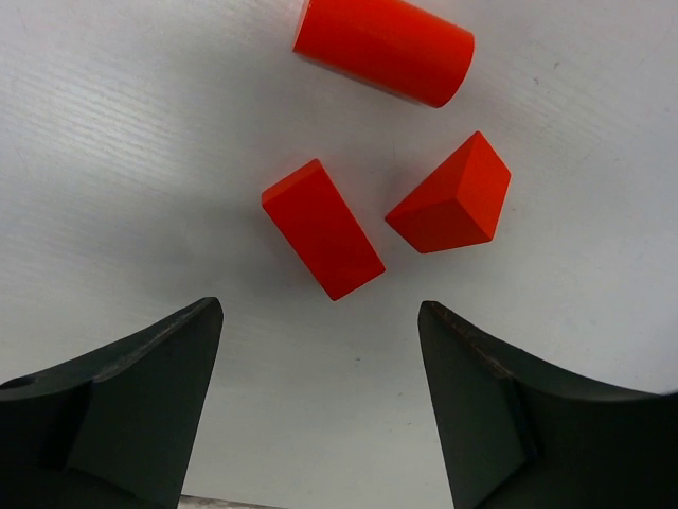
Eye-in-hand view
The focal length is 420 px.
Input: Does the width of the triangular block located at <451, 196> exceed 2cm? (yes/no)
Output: Yes.
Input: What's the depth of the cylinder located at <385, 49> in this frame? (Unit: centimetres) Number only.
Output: 11.5
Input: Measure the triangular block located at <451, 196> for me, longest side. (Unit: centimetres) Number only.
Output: 4.7
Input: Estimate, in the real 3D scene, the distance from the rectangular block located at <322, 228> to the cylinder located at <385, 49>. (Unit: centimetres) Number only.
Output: 6.2
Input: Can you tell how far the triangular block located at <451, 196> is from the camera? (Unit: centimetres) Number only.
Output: 14.1
